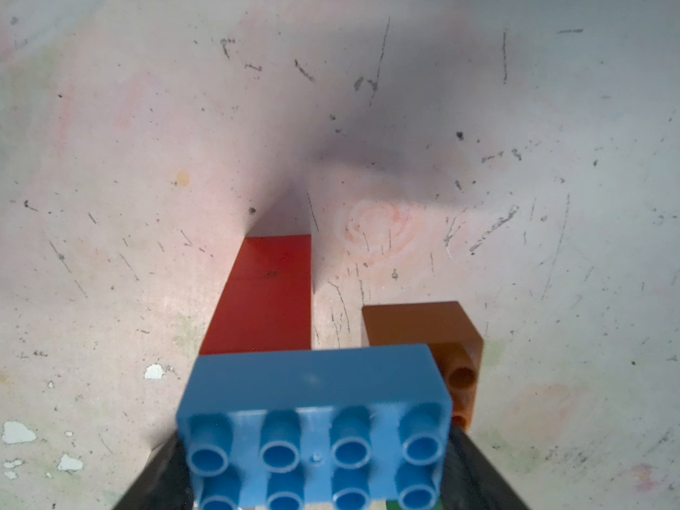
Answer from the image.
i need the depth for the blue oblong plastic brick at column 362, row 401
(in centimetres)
It's roughly 7.7 cm from the lens.
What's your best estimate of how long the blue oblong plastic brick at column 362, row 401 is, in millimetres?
Looks like 57 mm.
